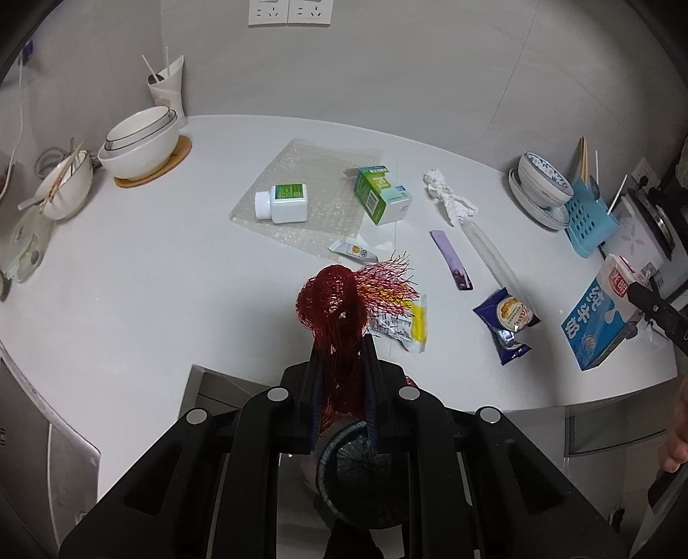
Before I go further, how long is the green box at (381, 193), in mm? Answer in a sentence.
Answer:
At its longest, the green box at (381, 193) measures roughly 92 mm.
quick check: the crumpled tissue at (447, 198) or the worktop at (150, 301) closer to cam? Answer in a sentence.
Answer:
Weighing the crumpled tissue at (447, 198) against the worktop at (150, 301) for camera distance, the nearer is the worktop.
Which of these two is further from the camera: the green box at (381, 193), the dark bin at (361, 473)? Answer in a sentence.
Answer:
When the green box at (381, 193) and the dark bin at (361, 473) are compared by camera distance, the farther is the dark bin.
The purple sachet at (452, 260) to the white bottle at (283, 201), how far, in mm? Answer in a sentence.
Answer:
The distance of the purple sachet at (452, 260) from the white bottle at (283, 201) is about 242 mm.
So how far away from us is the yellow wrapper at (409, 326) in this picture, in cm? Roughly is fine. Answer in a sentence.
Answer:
The distance from the camera to the yellow wrapper at (409, 326) is 27 cm.
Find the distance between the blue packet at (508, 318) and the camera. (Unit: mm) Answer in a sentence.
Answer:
From the viewpoint of this photo, the blue packet at (508, 318) is 282 mm away.
